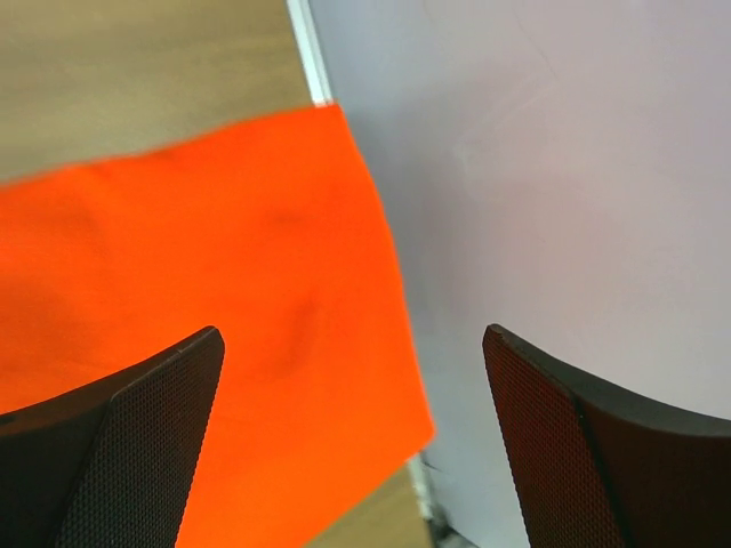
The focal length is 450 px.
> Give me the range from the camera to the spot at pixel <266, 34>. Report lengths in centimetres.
28.4 centimetres.
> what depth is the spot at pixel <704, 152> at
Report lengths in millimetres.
163 millimetres.
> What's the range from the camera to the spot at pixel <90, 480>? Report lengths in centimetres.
7.9 centimetres.
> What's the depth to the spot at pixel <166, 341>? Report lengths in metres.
0.235 metres.
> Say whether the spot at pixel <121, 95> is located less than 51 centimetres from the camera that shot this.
Yes.
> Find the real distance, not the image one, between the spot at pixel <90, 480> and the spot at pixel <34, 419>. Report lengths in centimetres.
1.4 centimetres.
